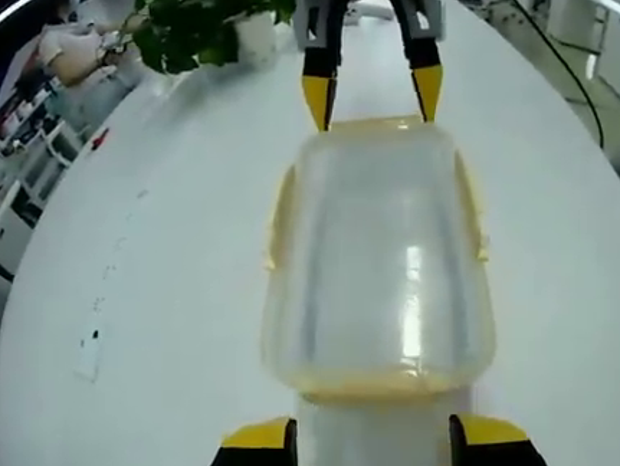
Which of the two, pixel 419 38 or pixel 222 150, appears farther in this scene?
pixel 222 150

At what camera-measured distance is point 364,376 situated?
17.7cm

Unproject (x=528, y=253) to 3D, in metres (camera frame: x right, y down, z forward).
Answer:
(0.165, 0.011, 0.189)

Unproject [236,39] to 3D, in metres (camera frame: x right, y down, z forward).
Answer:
(-0.162, -0.380, 0.503)

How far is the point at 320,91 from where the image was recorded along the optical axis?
8.04 inches

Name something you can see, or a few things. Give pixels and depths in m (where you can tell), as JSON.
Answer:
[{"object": "potted plant", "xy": [207, 10]}, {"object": "round white table", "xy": [122, 363], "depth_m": 0.242}, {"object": "clear plastic container", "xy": [376, 262]}]

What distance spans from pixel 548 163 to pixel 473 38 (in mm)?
404

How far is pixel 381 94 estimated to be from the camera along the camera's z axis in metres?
0.368

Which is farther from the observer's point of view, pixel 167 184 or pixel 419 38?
pixel 167 184

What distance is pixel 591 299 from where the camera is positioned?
0.492 feet

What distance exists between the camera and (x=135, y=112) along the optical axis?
0.711 m

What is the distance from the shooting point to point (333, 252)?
240 mm

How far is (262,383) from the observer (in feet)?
0.638

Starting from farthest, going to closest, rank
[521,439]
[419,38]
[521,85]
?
[521,85] > [419,38] > [521,439]

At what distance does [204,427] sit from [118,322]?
163mm

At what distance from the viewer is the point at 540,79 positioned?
33.1 cm

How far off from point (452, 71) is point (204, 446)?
20.91 inches

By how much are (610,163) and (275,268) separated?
377 millimetres
